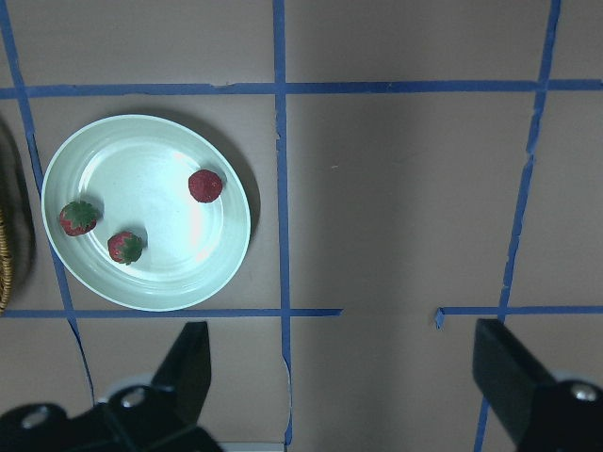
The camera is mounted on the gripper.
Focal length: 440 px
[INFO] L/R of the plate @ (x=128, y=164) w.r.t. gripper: left
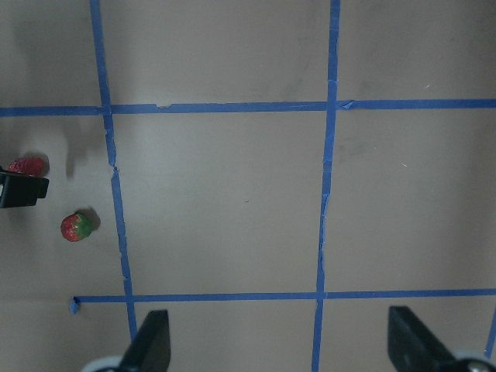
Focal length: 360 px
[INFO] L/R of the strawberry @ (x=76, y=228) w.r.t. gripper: left
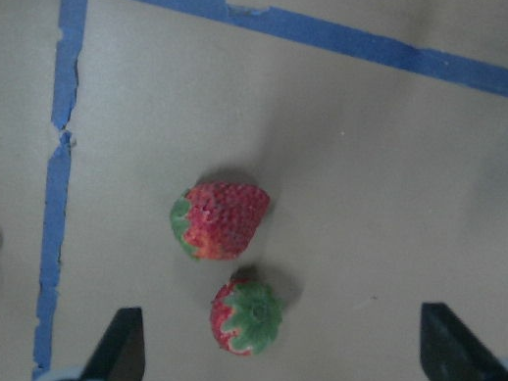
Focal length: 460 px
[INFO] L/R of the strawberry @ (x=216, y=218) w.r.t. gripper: left
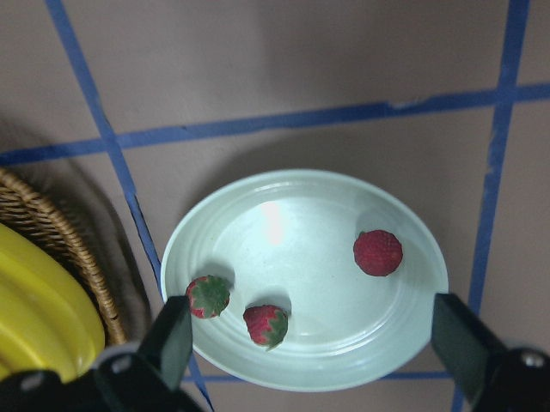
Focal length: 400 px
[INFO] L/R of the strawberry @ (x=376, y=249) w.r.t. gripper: right
